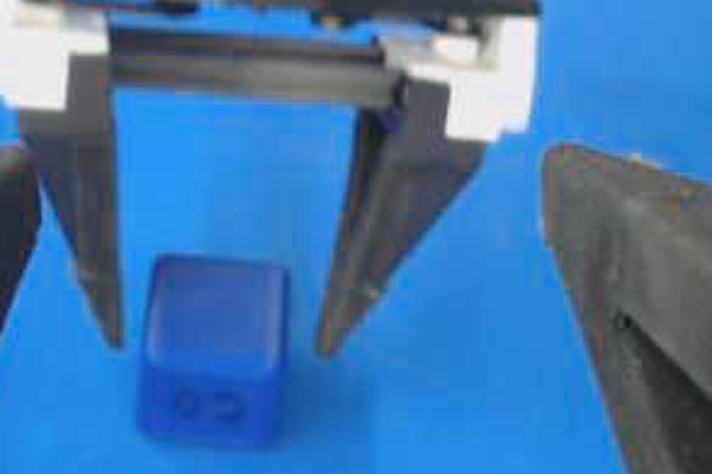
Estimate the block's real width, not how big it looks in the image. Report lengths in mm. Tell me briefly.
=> Roughly 40 millimetres.
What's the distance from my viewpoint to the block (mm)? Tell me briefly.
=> Looks like 436 millimetres.
